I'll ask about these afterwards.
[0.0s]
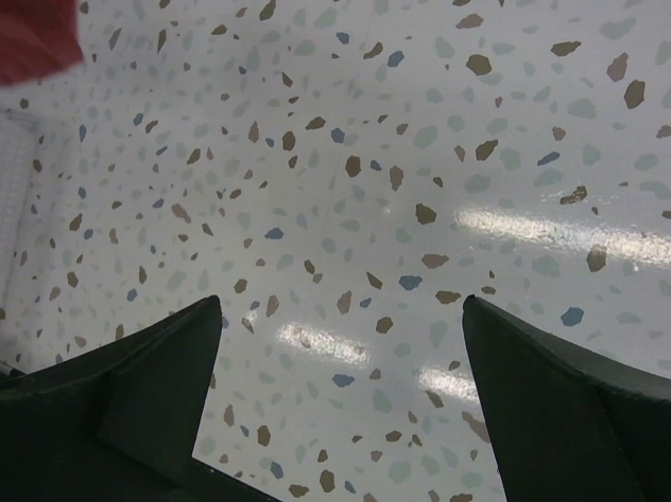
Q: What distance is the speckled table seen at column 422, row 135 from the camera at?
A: 34.5 cm.
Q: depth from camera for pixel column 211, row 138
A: 42.9 cm.
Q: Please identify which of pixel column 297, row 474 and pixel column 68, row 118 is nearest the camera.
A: Pixel column 297, row 474.
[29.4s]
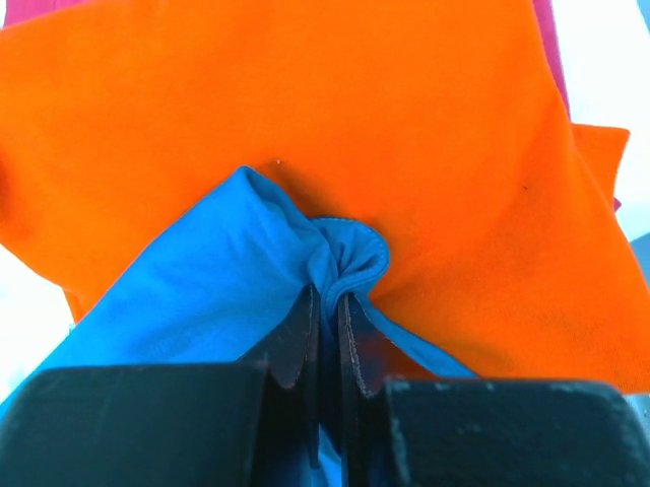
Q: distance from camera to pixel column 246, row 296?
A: 13.7 cm.
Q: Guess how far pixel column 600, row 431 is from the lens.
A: 3.0 cm.
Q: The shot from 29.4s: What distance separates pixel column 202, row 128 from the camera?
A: 14.0 cm.
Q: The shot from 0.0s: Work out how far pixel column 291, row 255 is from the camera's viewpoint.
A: 38.3 cm.
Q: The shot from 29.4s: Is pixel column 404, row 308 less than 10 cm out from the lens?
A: No.
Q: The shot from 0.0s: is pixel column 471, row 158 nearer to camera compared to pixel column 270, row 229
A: Yes.
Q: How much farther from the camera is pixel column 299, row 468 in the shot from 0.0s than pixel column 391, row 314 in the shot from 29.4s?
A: 21.7 cm.
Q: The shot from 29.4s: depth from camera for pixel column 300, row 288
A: 13.7 cm.
